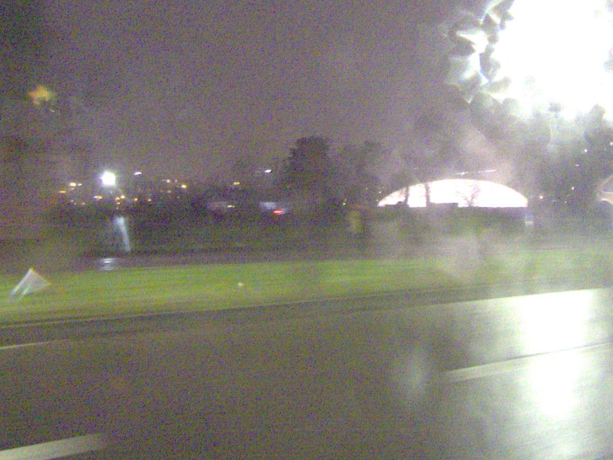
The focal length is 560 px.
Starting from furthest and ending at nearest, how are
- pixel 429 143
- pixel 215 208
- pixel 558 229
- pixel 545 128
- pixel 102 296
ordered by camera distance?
pixel 215 208 → pixel 558 229 → pixel 545 128 → pixel 429 143 → pixel 102 296

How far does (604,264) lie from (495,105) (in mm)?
18634

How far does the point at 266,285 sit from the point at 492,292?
365 centimetres

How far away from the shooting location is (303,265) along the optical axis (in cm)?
1096

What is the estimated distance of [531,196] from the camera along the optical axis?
3043 centimetres

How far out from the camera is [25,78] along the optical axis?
84.7ft

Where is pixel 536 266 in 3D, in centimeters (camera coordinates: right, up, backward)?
(469, -72, -1100)

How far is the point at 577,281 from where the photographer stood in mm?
9854

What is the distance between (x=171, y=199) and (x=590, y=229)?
34371mm

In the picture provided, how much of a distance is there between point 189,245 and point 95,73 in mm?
6716

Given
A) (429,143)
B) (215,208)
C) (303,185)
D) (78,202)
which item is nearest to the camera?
(303,185)

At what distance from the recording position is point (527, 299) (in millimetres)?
8389

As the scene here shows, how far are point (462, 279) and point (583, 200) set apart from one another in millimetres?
28280

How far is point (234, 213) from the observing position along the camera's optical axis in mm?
56832

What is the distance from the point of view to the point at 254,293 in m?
7.76

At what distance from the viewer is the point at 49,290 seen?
326 inches

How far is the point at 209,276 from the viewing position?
31.8 ft

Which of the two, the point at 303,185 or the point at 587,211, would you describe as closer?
the point at 303,185

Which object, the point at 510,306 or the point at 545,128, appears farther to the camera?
the point at 545,128

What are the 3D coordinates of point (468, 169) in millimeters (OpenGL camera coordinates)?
(8615, 3056, -28736)

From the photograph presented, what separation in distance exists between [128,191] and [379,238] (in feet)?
52.0

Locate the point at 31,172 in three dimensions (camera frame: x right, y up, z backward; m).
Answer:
(-12.29, 2.50, -26.11)

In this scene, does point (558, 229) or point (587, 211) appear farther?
point (558, 229)
